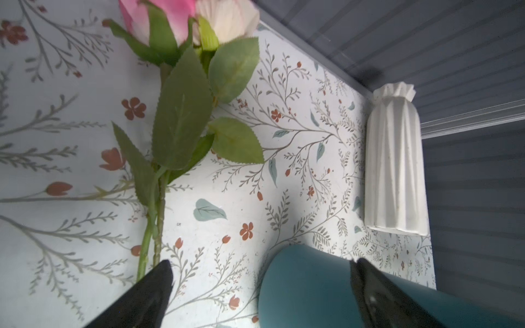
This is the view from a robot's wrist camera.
Would moving the white vase a bit to the right, as the camera sees it, bring it sideways closer to the broad leaf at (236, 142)?
No.
To drag a selection box from the center of the broad leaf to the center of the white vase in top-origin pixel coordinates, would the y displacement be negative or positive?
Positive.
When painting this scene from back to front, would the white vase be painted after the broad leaf?
No.
If a card slides sideways across the lens and the broad leaf is still visible after the white vase is hidden, which side did the card come from, left or right?
Right.
Would a line sliding down from the top of the photo reach the white vase before the broad leaf?
No.
